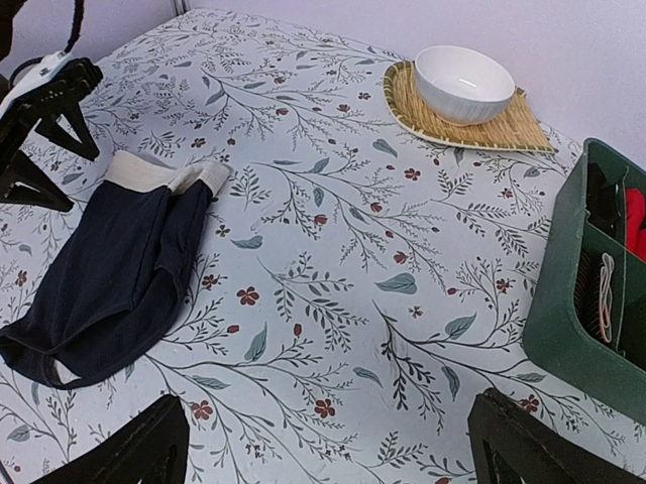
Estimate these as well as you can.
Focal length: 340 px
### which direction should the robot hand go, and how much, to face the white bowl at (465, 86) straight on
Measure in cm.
17.4 centimetres to the right and 10.0 centimetres up in the gripper's own frame.

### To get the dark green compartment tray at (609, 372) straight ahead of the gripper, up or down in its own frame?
For pointing at the dark green compartment tray at (609, 372), the required vertical shift in the gripper's own frame is down.

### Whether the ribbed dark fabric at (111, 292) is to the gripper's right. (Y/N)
N

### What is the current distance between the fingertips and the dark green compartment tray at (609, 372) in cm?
The dark green compartment tray is 21.5 centimetres away.

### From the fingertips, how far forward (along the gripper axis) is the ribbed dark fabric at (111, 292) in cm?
About 13.8 centimetres, forward only.

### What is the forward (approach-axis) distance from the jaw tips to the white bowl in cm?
35.1 centimetres.

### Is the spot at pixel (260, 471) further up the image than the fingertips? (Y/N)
N.

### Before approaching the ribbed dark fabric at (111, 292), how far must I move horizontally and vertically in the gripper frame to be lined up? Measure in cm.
The in-plane displacement from the gripper axis to the ribbed dark fabric at (111, 292) amounts to 17.4 centimetres to the left and 5.5 centimetres down.

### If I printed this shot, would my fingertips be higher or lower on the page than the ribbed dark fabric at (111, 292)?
In the shot, the fingertips appear lower than the ribbed dark fabric at (111, 292).

